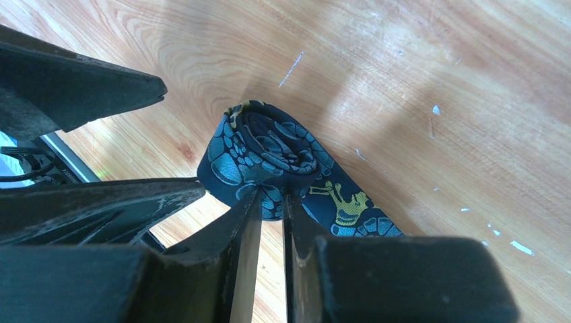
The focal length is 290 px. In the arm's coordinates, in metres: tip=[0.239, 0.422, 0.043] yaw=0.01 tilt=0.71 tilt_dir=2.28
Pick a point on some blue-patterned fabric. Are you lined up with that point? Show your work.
Blue-patterned fabric: at (266, 154)
Going straight down, the gripper lands at: (271, 194)
Offset right in the image ≈ 0.004 m
Offset up in the image ≈ 0.025 m
Image right, in the arm's axes = (cos(yaw), sin(yaw)) = (cos(0.01), sin(0.01)) = (1.000, 0.010)
Image up, in the arm's axes = (-sin(yaw), cos(yaw)) = (-0.010, 1.000)
Move = offset right × image right + offset up × image up = 0.004 × (1.000, 0.010) + 0.025 × (-0.010, 1.000) = (0.004, 0.025) m
Target = tip + move = (0.239, 0.422) + (0.004, 0.025) = (0.243, 0.447) m
Length of the move = √(0.004² + 0.025²) = 0.025 m
Lined up (within 0.02 m)? 0.025 ≥ 0.02, so no
